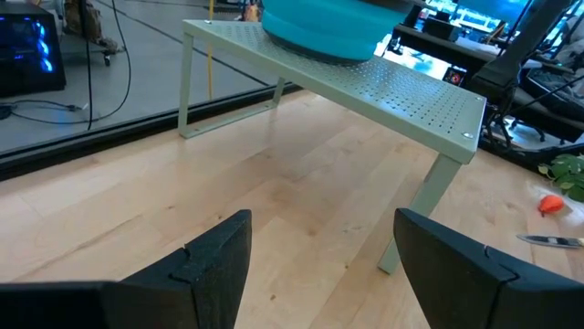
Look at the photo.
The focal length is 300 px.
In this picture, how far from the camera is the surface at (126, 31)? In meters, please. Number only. 3.280
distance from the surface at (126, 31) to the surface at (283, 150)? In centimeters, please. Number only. 370.9
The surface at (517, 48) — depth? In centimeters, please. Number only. 61.4
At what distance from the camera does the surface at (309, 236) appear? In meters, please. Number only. 0.314
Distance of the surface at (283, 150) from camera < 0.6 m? yes
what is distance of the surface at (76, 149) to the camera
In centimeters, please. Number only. 32.2
